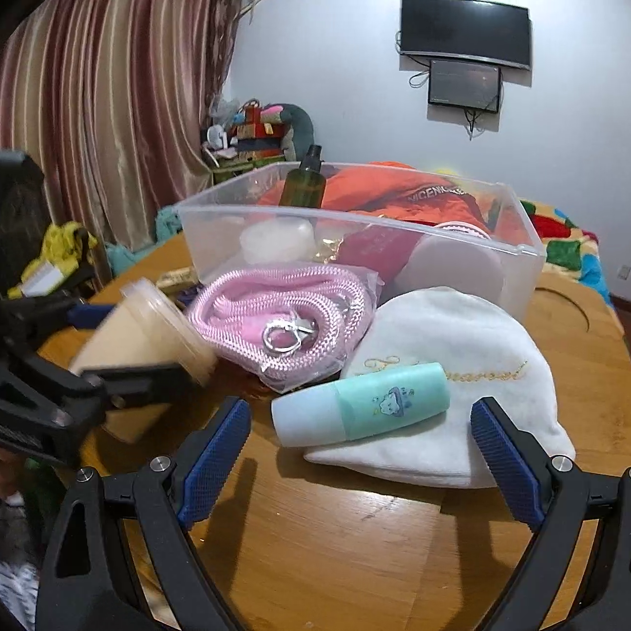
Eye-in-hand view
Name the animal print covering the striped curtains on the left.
No animal print; they have stripes
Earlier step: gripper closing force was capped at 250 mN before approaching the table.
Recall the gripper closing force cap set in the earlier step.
250 mN
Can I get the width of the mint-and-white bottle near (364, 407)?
That'd be about 2.6 cm.
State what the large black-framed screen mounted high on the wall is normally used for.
Watching shows or videos
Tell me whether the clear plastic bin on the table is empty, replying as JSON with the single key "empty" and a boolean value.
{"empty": false}
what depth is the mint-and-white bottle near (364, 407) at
11.4 cm, roughly.
